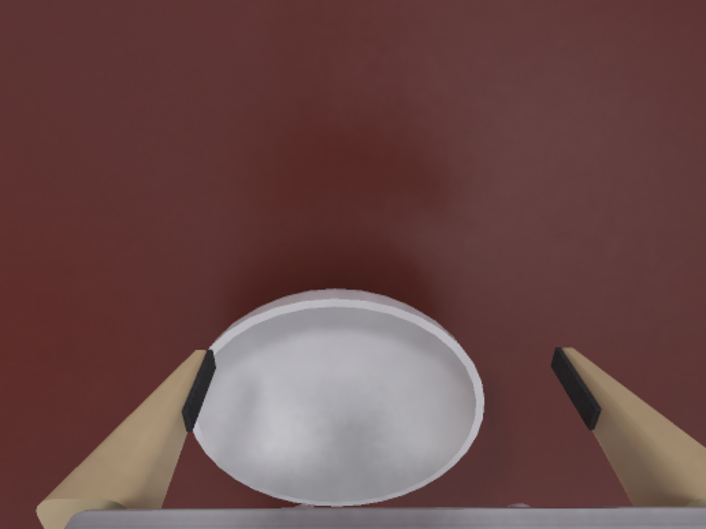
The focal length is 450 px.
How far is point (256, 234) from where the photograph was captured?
6.51 inches

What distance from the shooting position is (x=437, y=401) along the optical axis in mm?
192

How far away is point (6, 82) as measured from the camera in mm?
137

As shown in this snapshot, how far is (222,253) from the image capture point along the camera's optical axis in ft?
0.555

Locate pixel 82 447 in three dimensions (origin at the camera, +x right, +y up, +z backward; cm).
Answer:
(-13.5, -9.1, -22.2)

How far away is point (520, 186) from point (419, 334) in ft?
0.217

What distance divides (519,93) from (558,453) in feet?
0.599

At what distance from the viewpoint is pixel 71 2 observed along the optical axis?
12.7 cm

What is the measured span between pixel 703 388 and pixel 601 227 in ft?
0.358

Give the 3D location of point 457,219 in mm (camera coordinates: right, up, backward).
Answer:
(38, 16, -164)

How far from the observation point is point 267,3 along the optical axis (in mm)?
129

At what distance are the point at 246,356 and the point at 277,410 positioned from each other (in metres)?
0.036

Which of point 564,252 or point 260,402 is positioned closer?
point 564,252

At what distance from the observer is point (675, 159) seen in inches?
6.11

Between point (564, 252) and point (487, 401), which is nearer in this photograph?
point (564, 252)

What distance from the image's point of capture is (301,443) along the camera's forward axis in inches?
8.12

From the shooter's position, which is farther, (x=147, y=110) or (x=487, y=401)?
(x=487, y=401)
